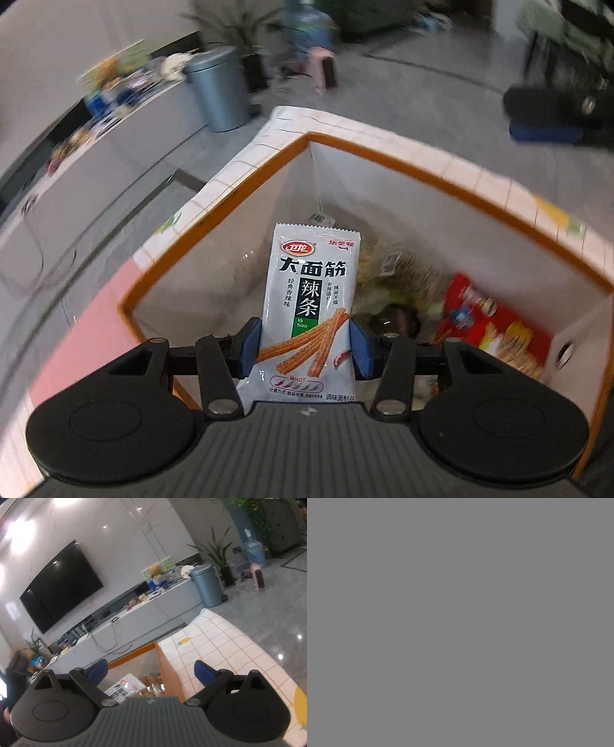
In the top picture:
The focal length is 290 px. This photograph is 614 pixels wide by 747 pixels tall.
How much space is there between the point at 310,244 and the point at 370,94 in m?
1.46

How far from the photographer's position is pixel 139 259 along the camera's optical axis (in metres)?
0.32

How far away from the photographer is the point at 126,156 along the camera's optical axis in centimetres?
106.8

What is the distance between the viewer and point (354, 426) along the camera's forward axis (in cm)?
5.5

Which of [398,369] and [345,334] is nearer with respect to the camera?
[398,369]

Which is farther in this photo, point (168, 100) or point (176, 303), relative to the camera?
point (168, 100)

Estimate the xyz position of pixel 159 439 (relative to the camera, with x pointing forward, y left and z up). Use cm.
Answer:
(4.5, 3.2, -3.9)

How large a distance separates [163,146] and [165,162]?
0.09 meters

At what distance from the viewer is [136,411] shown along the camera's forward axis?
0.166ft

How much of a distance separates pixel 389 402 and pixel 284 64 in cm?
215.4

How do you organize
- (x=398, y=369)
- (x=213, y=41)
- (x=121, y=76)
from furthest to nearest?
(x=213, y=41)
(x=121, y=76)
(x=398, y=369)

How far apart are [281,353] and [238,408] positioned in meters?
0.08

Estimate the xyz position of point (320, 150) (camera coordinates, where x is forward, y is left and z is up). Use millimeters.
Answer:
(241, -9, 92)

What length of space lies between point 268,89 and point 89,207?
1.20 metres

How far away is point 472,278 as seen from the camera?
8.58 inches

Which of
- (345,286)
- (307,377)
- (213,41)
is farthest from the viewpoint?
(213,41)

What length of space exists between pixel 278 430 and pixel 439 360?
0.06m

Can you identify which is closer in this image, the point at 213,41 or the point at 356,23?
the point at 213,41

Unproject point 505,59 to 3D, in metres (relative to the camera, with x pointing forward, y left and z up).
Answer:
(1.753, -1.863, 1.867)

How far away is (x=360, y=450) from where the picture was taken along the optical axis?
0.159ft

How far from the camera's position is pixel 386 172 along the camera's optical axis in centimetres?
21.5

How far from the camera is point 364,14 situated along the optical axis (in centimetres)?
172.7

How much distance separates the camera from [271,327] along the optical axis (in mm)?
145
